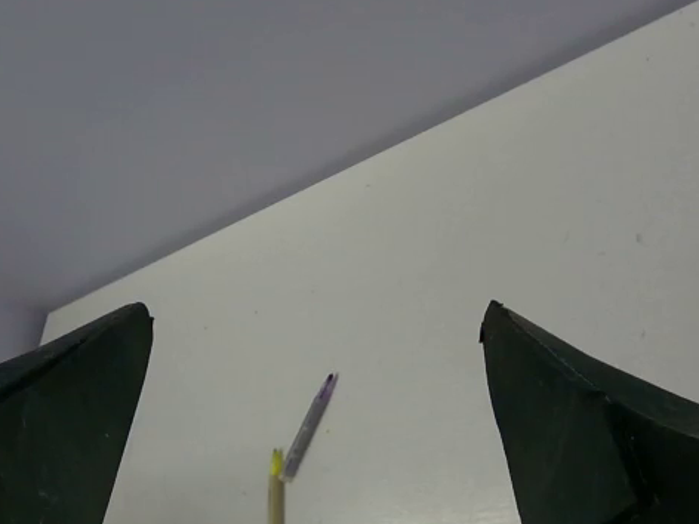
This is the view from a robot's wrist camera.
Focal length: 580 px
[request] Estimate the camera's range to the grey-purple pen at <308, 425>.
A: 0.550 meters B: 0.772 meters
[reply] A: 0.550 meters
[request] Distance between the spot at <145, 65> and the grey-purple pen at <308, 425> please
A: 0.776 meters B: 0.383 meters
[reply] B: 0.383 meters
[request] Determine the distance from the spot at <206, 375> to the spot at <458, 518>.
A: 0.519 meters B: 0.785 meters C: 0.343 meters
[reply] C: 0.343 meters
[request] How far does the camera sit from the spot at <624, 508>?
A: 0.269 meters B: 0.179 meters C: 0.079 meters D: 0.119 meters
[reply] C: 0.079 meters
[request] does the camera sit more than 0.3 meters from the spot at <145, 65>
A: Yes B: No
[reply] A: Yes
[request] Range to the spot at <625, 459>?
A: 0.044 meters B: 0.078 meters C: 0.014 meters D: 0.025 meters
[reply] B: 0.078 meters
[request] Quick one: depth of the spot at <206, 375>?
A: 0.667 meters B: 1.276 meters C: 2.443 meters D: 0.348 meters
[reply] A: 0.667 meters
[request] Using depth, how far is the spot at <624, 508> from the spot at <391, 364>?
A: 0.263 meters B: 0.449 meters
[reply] B: 0.449 meters
